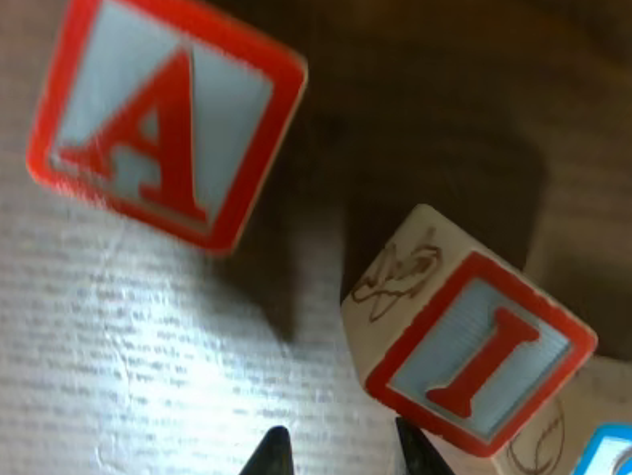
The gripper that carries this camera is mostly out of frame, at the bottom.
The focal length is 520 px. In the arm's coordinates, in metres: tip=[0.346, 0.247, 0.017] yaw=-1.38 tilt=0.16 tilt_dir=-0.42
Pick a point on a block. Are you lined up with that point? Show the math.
Block: at (467, 345)
Going straight down, the gripper lands at: (318, 400)
Gap right in the image ≈ 0.023 m
Gap up in the image ≈ 0.025 m
Image right, in the arm's axes = (cos(yaw), sin(yaw)) = (cos(-1.38), sin(-1.38)) = (0.190, -0.982)
Image up, in the arm's axes = (-sin(yaw), cos(yaw)) = (0.982, 0.190)
Move = gap right · image right + gap up · image up = 0.023 · (0.190, -0.982) + 0.025 · (0.982, 0.190) = (0.029, -0.018) m
New position = tip + move = (0.346, 0.247) + (0.029, -0.018) = (0.375, 0.229) m
Length of the move = √(0.029² + (-0.018)²) = 0.034 m
Lined up (within 0.02 m)? 0.034 ≥ 0.02, so no
